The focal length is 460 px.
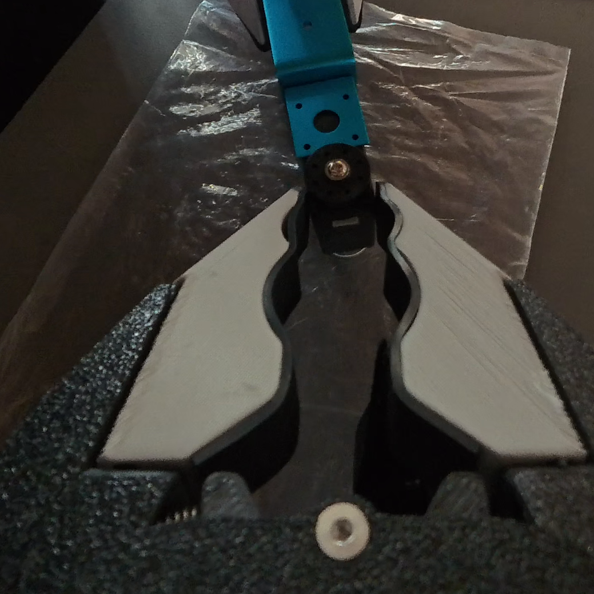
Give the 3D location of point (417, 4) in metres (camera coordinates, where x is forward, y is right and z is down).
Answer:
(0.201, 0.059, -0.143)

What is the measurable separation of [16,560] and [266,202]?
0.472 ft

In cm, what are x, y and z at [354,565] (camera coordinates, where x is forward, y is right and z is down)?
(5.4, 0.7, 2.8)

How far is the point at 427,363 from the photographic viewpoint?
0.08 metres

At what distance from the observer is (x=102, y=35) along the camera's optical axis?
221 millimetres

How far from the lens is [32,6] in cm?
23.6

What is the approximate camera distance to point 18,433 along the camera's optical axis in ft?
0.24

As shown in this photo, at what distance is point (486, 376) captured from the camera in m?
0.07

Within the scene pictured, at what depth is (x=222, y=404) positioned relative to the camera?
75mm

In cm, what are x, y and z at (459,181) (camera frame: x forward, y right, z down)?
(17.6, 6.7, -4.8)

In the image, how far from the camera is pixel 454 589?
0.05 metres

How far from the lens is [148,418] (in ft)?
0.24

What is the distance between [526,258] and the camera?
0.17m
